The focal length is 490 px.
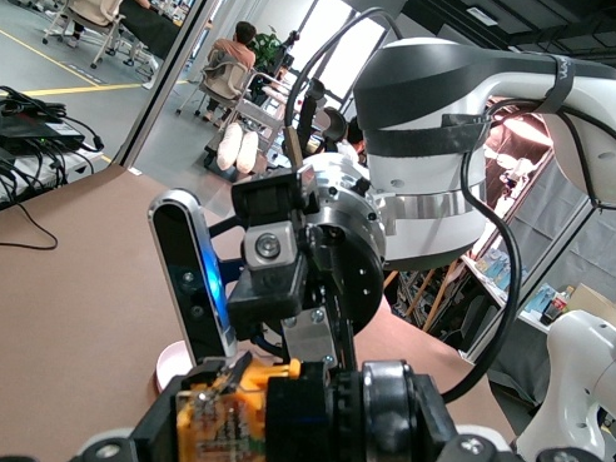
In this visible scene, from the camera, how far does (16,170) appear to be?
1.04 metres

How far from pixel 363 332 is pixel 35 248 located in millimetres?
791

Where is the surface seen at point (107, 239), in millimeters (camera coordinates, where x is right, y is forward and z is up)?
(-413, 1024, -17)

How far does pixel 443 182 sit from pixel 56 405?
1.773 feet

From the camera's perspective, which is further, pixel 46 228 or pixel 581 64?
pixel 46 228

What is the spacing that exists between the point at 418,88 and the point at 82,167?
1101 millimetres

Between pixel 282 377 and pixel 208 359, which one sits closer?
pixel 282 377

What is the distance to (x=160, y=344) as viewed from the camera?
82.6 centimetres

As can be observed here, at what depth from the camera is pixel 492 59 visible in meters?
0.41

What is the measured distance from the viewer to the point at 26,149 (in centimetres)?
112.0

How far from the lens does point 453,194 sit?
1.381 ft

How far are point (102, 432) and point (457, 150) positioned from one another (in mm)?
540

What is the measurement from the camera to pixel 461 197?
422mm

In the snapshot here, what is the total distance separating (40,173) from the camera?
111.7 cm

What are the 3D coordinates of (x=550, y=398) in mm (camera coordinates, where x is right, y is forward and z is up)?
(400, 786, -277)

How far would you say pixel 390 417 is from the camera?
0.13 m

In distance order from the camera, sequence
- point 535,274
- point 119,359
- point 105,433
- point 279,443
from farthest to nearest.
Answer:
point 535,274
point 119,359
point 105,433
point 279,443

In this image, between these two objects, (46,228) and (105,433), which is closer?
(105,433)

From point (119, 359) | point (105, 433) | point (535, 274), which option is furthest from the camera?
point (535, 274)

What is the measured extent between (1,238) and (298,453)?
2.915 feet

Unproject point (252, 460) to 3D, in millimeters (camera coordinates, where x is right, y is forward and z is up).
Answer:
(-14, 130, -60)

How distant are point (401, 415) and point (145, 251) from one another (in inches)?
39.92

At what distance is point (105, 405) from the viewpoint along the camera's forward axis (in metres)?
0.66
